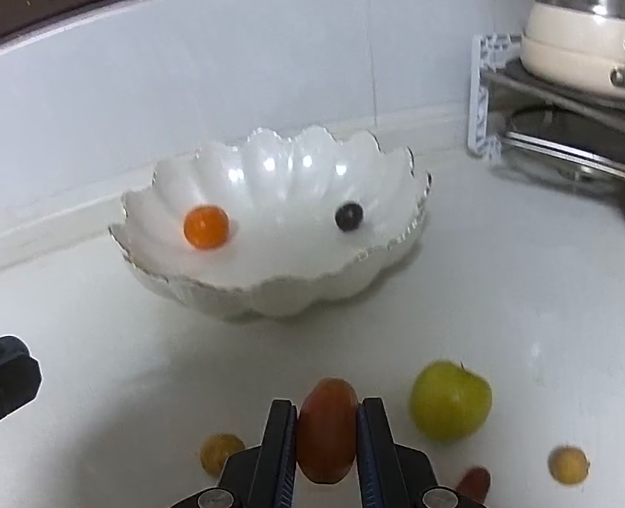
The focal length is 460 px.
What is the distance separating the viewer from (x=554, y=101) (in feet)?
1.341

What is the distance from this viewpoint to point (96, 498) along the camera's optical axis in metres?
0.240

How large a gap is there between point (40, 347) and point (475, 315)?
38.1 cm

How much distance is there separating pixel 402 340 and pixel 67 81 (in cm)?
43.0

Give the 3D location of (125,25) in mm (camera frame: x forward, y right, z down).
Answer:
(416, -198, -245)

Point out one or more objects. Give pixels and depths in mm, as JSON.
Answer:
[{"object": "small red fruit", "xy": [473, 483], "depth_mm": 216}, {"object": "white scalloped bowl", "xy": [274, 293], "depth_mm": 300}, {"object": "small orange fruit", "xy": [206, 227], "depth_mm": 429}, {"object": "dark berry", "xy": [348, 218], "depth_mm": 433}, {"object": "desk", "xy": [616, 411], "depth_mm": 250}, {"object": "green apple", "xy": [449, 399], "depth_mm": 236}]

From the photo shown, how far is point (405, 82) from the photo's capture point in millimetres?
555

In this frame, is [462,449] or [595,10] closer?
[462,449]

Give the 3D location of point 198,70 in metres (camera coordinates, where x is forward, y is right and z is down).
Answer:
(0.471, -0.127, -0.205)

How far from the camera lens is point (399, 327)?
1.125ft

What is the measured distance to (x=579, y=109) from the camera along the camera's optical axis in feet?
1.267

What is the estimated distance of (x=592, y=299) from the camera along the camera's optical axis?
0.342 m

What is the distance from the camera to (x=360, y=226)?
0.440 m

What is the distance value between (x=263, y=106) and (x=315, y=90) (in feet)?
0.213

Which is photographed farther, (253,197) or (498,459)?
(253,197)

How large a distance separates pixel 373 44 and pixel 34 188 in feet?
1.438

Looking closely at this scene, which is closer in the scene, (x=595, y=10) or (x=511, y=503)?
(x=511, y=503)

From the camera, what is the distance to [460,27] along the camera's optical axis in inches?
20.99
